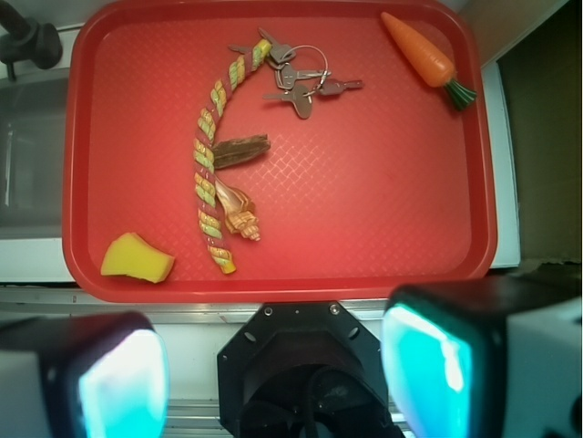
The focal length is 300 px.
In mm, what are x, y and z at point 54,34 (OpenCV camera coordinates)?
(-231, -196, 281)

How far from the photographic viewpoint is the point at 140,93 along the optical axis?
0.287 m

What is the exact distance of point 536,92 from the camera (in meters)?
0.264

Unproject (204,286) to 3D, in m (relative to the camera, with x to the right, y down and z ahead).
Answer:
(-0.065, 0.057, 0.271)

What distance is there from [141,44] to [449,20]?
0.318 metres

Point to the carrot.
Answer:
(421,51)

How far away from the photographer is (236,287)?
0.883ft

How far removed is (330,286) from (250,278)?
0.239ft

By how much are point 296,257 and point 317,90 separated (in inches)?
6.39

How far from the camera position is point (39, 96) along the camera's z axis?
0.288 m

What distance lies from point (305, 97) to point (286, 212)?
11.3cm

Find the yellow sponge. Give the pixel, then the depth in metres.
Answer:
[136,258], 0.261 metres

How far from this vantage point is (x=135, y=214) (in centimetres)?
28.0

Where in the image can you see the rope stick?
[209,165]

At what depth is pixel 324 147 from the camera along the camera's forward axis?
29.0cm

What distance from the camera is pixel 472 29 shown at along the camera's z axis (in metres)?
0.285

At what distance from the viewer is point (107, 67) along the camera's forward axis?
28.8 centimetres
